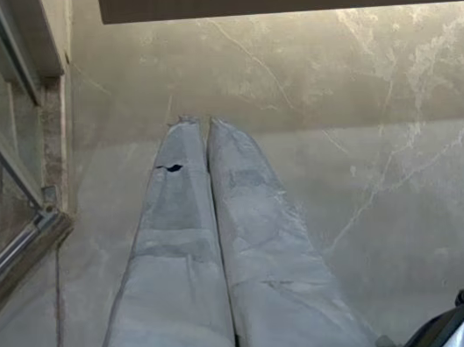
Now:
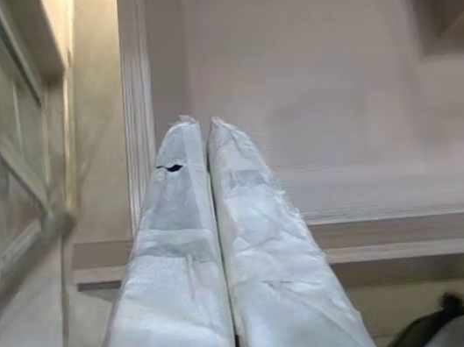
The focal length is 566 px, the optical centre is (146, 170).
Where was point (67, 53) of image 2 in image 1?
[65, 54]
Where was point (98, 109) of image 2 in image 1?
[96, 111]
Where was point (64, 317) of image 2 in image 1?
[58, 325]
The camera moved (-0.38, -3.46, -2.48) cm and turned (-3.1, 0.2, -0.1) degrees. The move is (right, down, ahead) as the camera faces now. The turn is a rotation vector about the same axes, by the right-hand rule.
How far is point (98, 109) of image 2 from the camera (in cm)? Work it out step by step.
Same point in image 1: (96, 111)
Lens distortion: small
With the camera's turn undone = (96, 111) rotated by (3.1, -0.2, 0.1) degrees = (94, 80)
Shift in y = 80 - 109 = -29 px
Pixels from centre = 80 - 170 = -90 px
Depth = (focal length * move down - pixels from centre * move ahead) / shift = (566 * (-3.46) - (-90) * (-2.48)) / (-29) = (-1958.36 - 223.2) / (-29) = -2181.56 / (-29) = 75.2 cm
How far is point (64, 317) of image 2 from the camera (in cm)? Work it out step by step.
Same point in image 1: (58, 325)
Lens distortion: small
With the camera's turn undone = (58, 325) rotated by (3.1, -0.2, 0.1) degrees = (57, 292)
Shift in y = 292 - 317 = -25 px
Pixels from centre = 292 - 170 = 122 px
Depth = (focal length * move down - pixels from centre * move ahead) / shift = (566 * (-3.46) - 122 * (-2.48)) / (-25) = (-1958.36 - (-302.56)) / (-25) = -1655.8 / (-25) = 66.2 cm
